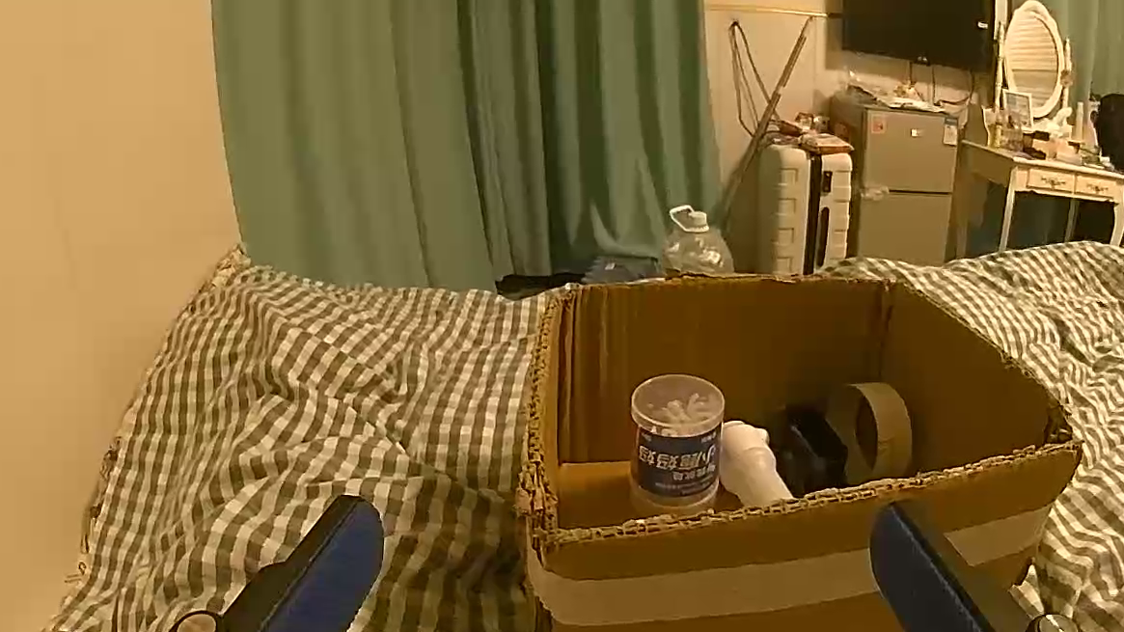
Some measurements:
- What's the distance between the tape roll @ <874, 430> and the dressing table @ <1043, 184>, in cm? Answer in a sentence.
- The Euclidean distance from the tape roll @ <874, 430> to the dressing table @ <1043, 184> measures 211.4 centimeters.
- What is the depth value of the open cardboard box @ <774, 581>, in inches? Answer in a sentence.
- The camera is separated from the open cardboard box @ <774, 581> by 8.5 inches.
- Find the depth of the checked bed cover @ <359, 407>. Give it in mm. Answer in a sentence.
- Along the camera's viewing axis, the checked bed cover @ <359, 407> is 443 millimeters out.
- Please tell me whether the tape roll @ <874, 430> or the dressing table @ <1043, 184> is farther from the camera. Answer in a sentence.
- As for the tape roll @ <874, 430> and the dressing table @ <1043, 184>, the farther away is the dressing table.
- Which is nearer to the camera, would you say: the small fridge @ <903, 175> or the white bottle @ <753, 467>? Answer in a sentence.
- Weighing the small fridge @ <903, 175> against the white bottle @ <753, 467> for camera distance, the nearer is the white bottle.
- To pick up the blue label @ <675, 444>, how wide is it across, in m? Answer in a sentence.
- The real width of the blue label @ <675, 444> is roughly 0.053 meters.
